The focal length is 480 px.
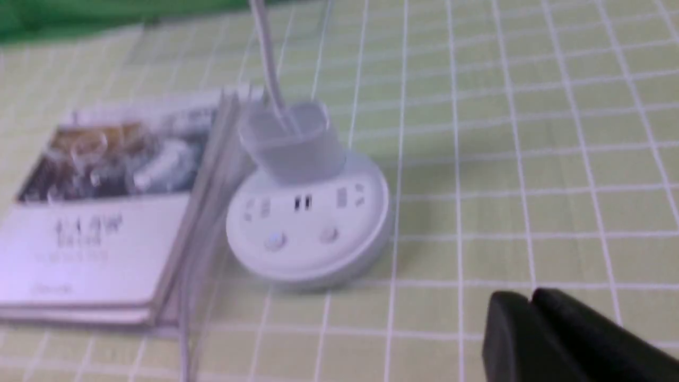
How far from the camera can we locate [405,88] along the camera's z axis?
18.76 inches

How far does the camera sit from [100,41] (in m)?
0.688

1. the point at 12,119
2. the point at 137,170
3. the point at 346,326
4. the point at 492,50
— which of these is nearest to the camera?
the point at 346,326

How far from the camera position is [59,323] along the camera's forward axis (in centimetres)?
40.3

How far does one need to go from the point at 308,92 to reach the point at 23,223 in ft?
0.953

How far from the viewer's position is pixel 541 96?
426mm

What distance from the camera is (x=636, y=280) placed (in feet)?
1.036

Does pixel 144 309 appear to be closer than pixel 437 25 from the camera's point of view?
Yes

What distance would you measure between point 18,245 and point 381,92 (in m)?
0.352

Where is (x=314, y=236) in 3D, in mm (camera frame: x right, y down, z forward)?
(-26, 27, 357)

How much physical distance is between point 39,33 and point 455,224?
28.79 inches

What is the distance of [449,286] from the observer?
1.126ft

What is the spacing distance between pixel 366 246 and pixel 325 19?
1.164 ft

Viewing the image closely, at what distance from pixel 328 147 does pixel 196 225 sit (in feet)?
0.474

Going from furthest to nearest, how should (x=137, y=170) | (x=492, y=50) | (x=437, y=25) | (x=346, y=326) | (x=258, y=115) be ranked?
(x=437, y=25), (x=492, y=50), (x=137, y=170), (x=258, y=115), (x=346, y=326)

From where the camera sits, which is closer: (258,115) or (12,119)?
(258,115)

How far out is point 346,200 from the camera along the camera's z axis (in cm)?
36.9

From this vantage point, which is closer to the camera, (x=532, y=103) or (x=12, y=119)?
(x=532, y=103)

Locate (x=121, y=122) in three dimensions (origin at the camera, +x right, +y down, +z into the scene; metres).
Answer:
(-0.228, -0.077, 0.482)

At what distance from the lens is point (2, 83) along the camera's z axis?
68.3 cm

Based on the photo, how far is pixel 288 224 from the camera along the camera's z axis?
0.369m

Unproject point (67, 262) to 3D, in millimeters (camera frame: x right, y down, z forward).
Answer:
(-226, 51, 387)

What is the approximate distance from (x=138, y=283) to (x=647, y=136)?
404 mm
